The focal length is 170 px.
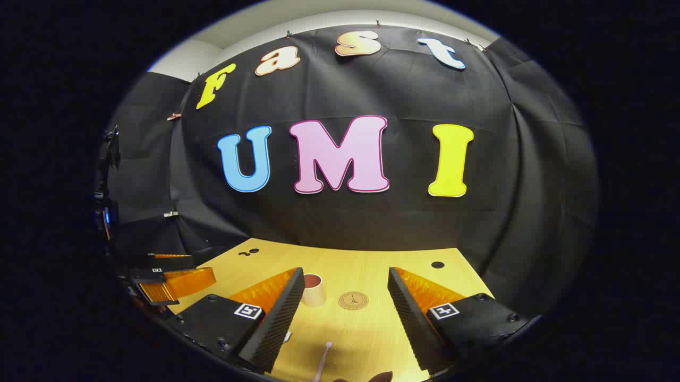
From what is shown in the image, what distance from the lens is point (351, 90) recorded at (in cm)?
49.9

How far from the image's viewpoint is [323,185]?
2.100 ft

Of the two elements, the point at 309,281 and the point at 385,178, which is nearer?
the point at 309,281

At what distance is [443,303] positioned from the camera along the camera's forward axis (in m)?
0.07

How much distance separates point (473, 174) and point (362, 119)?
0.48 meters

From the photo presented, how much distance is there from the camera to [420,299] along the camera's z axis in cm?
8.2

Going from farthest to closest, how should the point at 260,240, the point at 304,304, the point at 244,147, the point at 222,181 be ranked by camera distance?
the point at 260,240
the point at 222,181
the point at 244,147
the point at 304,304

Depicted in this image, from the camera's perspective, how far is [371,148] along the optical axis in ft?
1.85

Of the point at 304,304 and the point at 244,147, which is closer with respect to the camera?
the point at 304,304

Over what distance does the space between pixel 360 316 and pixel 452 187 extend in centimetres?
58.2

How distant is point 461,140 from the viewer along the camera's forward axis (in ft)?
1.58

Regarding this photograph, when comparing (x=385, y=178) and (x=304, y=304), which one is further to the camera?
(x=385, y=178)

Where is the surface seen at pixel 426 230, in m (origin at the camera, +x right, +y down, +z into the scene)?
(0.353, 0.161, 0.637)

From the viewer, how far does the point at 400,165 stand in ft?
1.87

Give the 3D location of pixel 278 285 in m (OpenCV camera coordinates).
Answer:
(-0.048, 0.077, 0.109)

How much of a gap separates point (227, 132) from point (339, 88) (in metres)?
0.55

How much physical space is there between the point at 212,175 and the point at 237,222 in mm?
315

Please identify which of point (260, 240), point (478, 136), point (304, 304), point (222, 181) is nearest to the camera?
point (304, 304)

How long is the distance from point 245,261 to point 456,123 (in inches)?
41.88

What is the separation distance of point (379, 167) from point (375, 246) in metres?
0.38

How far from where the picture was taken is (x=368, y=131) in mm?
544

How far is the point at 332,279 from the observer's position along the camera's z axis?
52.8 cm

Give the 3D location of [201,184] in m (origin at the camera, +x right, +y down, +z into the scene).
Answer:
(-0.805, -0.079, 0.740)
